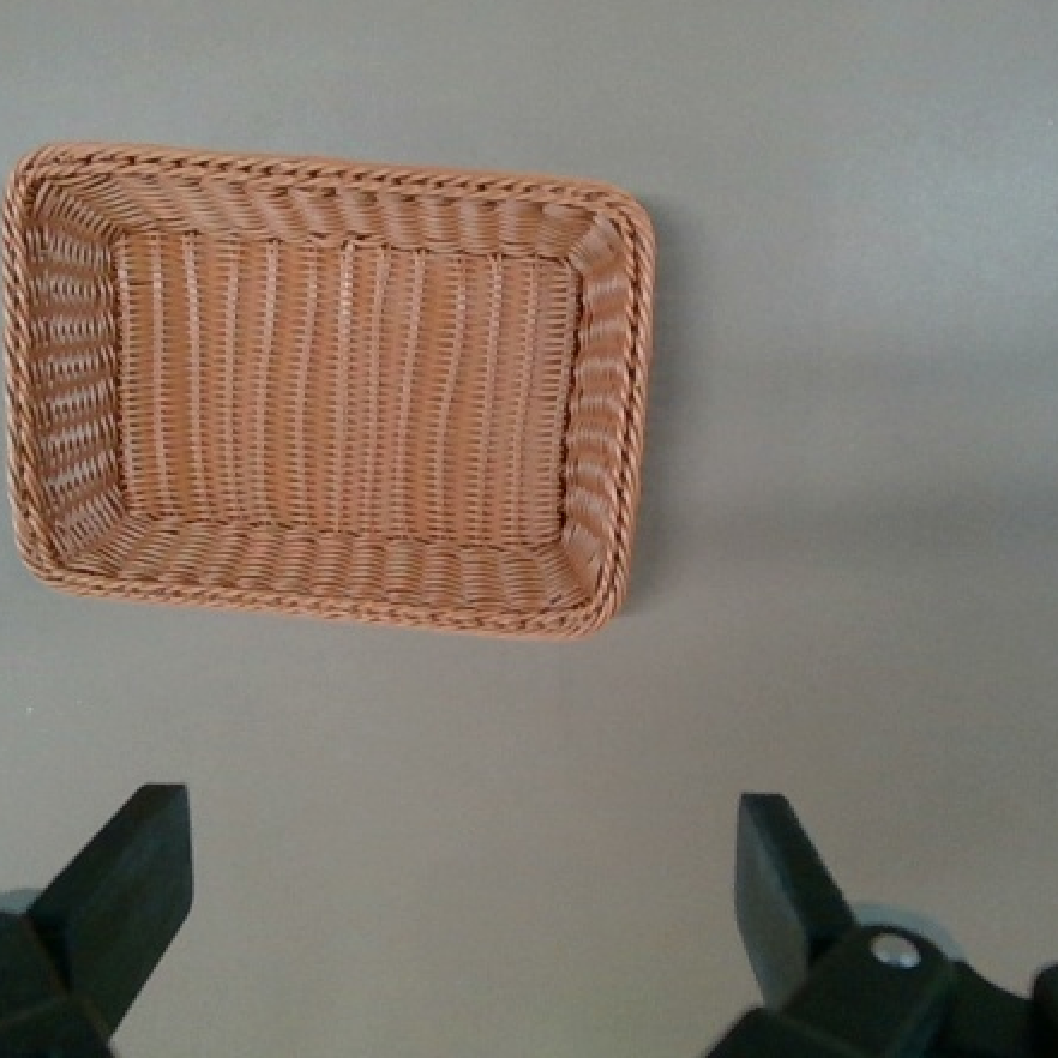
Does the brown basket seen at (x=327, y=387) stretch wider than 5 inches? yes
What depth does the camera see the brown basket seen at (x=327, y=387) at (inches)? 21.8 inches
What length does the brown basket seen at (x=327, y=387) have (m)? 0.346 meters
